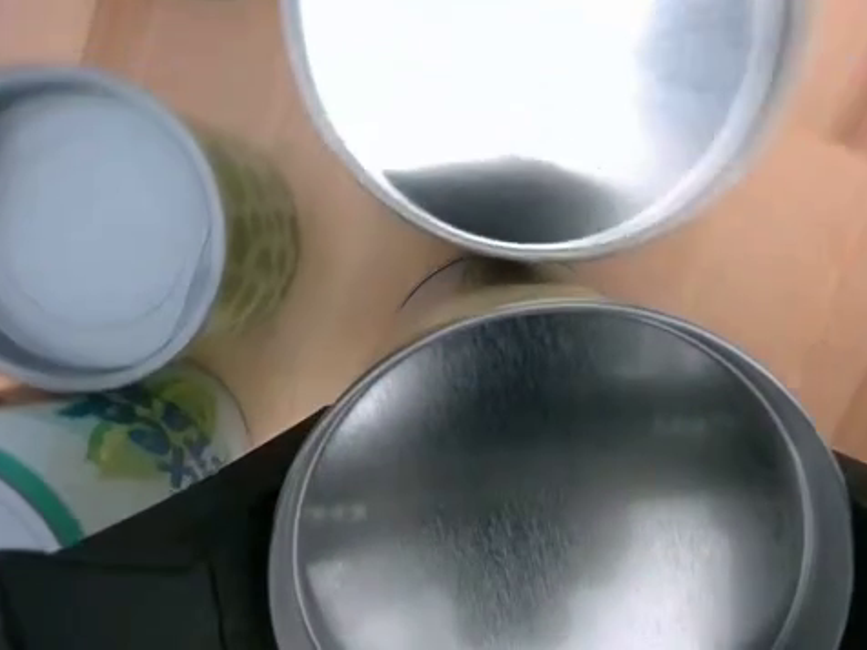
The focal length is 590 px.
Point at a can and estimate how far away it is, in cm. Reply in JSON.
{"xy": [99, 233], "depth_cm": 12.2}
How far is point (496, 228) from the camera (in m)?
0.101
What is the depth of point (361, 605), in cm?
7.0
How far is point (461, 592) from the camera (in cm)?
7.0
